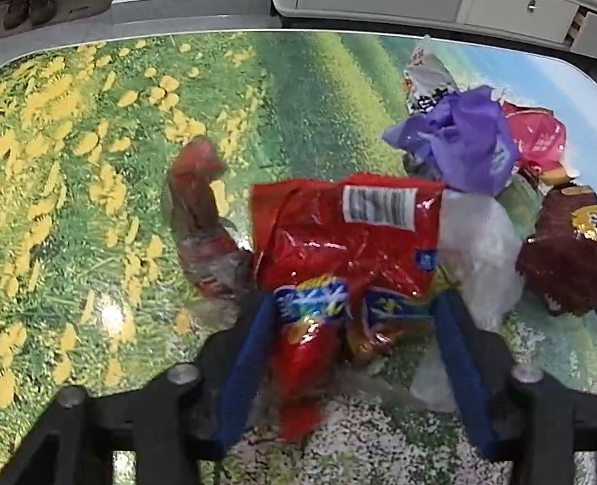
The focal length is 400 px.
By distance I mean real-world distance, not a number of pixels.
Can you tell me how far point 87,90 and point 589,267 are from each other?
0.958ft

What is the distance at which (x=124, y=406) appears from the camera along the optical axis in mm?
78

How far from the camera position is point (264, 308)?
10.7 cm

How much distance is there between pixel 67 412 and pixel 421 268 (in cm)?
9.6

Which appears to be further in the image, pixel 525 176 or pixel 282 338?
pixel 525 176

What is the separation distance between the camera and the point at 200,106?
8.56 inches

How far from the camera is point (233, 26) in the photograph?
1250 mm

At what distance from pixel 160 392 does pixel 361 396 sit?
0.078 m

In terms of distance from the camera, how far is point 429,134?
12.1cm

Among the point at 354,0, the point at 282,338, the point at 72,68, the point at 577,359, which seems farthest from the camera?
the point at 354,0

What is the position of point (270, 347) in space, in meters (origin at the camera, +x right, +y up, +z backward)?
(-0.008, -0.029, -0.106)

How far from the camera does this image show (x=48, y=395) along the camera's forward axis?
118 millimetres

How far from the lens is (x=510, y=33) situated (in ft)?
4.035

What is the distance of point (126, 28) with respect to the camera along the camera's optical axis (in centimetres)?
121.7

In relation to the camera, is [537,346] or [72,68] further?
[72,68]

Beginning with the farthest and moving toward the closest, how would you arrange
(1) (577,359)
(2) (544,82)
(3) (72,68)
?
(2) (544,82)
(3) (72,68)
(1) (577,359)

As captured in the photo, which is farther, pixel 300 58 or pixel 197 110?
pixel 300 58

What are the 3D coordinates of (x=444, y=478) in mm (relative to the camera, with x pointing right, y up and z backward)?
(46, -83, -113)

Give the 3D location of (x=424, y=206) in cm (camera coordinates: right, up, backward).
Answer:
(3.3, 0.9, -10.1)

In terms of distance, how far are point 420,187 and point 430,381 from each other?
0.252 ft

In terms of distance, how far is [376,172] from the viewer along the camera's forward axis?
0.197 metres

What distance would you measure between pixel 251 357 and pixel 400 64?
252mm

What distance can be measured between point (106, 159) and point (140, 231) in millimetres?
54
